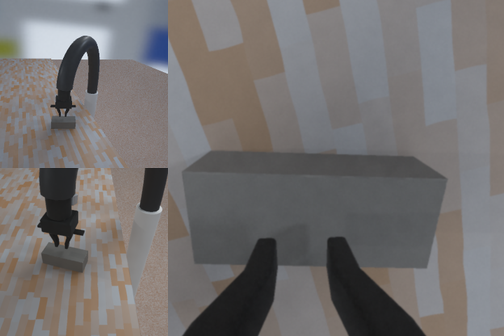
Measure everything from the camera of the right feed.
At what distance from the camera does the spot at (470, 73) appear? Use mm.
141
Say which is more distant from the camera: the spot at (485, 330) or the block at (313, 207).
spot at (485, 330)
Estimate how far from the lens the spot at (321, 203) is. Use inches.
4.4
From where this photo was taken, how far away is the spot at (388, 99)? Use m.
0.139
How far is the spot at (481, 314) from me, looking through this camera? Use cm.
19.4
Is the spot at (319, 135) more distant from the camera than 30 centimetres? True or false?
false
